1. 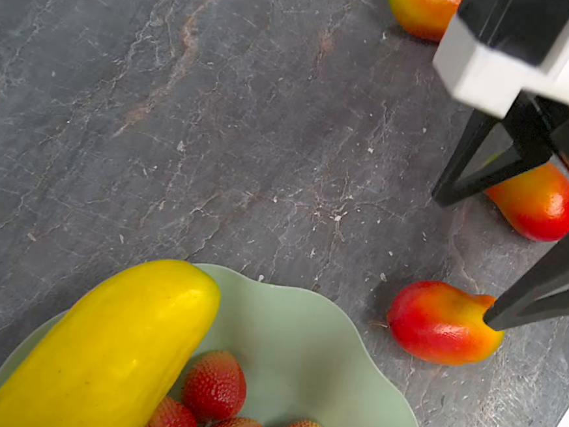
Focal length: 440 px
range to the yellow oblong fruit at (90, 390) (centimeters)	18.7
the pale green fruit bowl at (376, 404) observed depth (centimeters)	22.9
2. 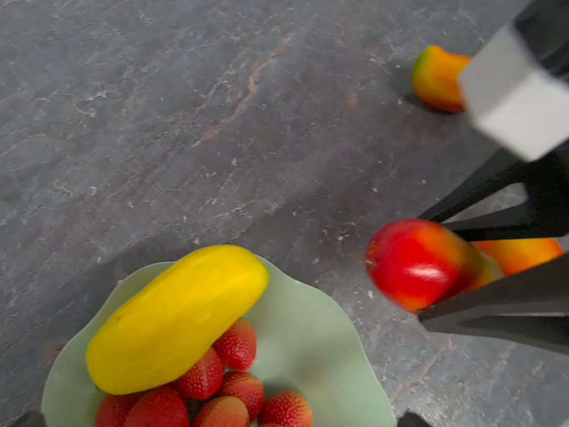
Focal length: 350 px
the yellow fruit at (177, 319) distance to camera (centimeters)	18.8
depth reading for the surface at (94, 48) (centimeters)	37.3
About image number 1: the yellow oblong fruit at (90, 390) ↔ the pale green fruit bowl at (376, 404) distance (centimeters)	13.8
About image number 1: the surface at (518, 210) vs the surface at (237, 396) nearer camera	surface at (237, 396)
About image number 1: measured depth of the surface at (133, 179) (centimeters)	34.2
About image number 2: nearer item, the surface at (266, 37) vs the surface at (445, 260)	surface at (445, 260)
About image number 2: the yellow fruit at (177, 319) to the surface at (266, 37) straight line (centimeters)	35.0
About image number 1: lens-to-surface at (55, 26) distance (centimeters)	39.1
